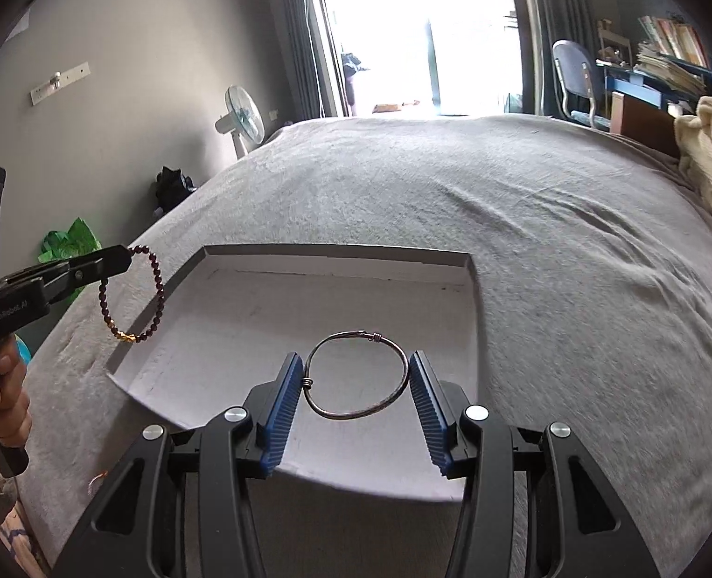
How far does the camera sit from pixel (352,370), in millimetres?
204 mm or so.
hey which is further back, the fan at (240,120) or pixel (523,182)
It would be the fan at (240,120).
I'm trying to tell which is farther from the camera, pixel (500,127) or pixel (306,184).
Pixel (500,127) is the more distant one.
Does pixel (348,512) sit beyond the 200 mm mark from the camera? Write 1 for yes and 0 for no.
0
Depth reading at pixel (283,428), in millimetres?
Pixel (283,428) sits about 83 mm away.
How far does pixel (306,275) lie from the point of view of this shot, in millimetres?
Approximately 289 mm.
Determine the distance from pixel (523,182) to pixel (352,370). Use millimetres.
approx 399 mm
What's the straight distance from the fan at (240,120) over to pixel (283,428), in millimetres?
Looks like 1788 mm.
